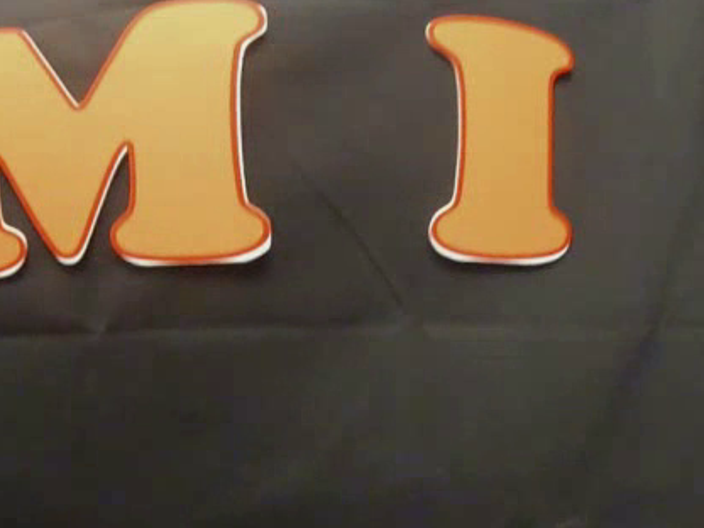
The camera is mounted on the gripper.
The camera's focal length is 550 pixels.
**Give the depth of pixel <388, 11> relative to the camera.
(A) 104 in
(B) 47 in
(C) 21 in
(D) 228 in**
(C) 21 in

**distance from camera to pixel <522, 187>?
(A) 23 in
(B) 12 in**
(A) 23 in

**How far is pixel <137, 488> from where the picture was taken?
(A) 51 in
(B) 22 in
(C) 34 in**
(B) 22 in

